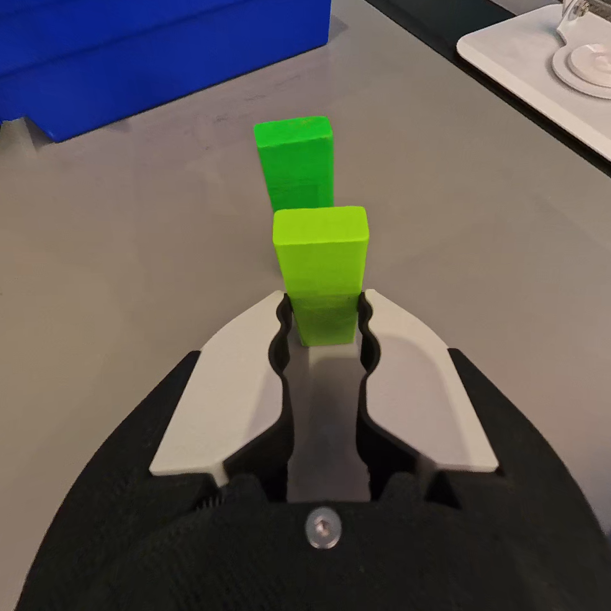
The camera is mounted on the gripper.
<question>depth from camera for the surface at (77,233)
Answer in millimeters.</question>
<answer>224 mm</answer>
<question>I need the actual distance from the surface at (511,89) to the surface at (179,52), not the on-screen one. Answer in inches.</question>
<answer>11.0 in</answer>
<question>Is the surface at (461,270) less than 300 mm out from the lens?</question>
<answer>yes</answer>
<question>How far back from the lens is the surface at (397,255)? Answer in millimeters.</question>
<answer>197 mm</answer>
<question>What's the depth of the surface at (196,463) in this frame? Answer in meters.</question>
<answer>0.065 m</answer>
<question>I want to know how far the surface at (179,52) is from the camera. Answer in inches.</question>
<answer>10.2 in</answer>
